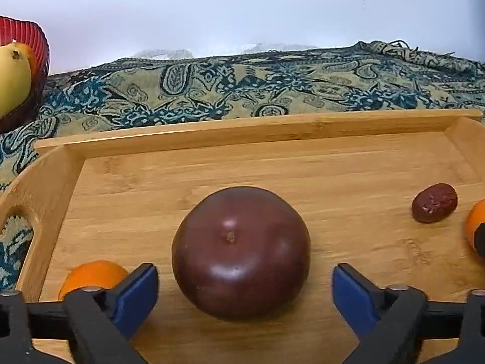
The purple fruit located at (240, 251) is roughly 0.062 m across.
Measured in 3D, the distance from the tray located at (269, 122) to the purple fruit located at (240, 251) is 0.145 m.
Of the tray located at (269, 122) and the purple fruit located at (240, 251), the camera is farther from the tray.
